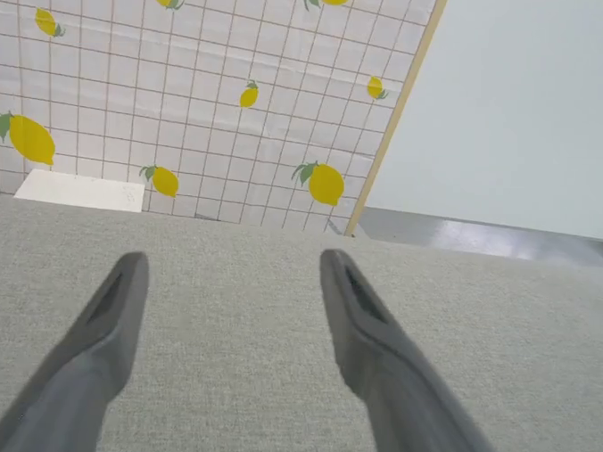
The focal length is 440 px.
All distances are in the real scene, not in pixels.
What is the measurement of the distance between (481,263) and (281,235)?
193 mm

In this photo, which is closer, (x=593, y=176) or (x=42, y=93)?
(x=42, y=93)

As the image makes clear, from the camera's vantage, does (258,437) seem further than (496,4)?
No

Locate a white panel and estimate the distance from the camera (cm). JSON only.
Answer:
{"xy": [584, 80], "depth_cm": 117.1}

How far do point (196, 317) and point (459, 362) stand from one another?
0.551 feet

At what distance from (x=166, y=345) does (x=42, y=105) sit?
2.202ft

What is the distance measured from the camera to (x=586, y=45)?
1122mm

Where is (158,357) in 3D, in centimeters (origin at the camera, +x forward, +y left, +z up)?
(22.1, 7.5, -6.9)

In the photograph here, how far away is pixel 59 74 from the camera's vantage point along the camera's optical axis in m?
0.69

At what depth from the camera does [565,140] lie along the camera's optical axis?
1.25 m

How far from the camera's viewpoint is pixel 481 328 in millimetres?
339

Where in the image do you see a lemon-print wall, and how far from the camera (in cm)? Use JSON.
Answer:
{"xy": [49, 62], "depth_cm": 67.6}

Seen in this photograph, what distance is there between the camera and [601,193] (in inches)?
54.46

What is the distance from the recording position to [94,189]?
76.1 centimetres

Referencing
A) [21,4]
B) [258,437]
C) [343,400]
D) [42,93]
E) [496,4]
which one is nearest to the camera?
[258,437]

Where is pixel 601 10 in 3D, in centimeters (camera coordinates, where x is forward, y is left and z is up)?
(108.7, -65.5, 47.8)

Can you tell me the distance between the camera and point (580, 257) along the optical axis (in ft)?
4.64

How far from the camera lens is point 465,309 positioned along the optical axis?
35.5 centimetres

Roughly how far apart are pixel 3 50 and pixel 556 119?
48.91 inches
